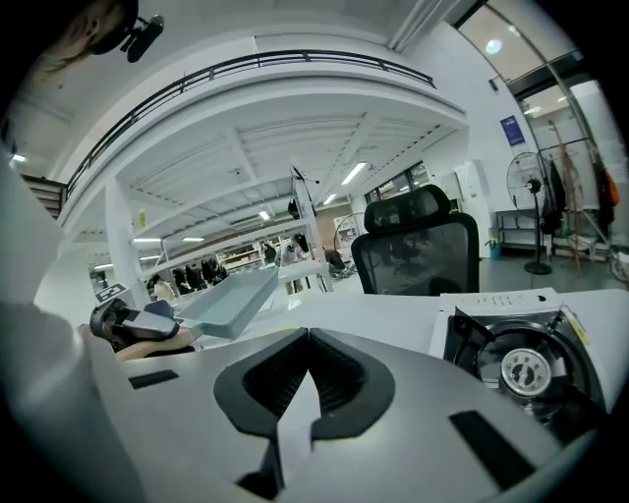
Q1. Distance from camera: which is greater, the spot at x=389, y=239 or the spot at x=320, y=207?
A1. spot at x=320, y=207

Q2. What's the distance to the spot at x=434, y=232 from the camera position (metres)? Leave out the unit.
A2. 0.48

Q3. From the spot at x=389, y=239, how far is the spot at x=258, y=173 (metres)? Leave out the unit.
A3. 3.04

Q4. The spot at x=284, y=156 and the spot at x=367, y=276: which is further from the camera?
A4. spot at x=284, y=156

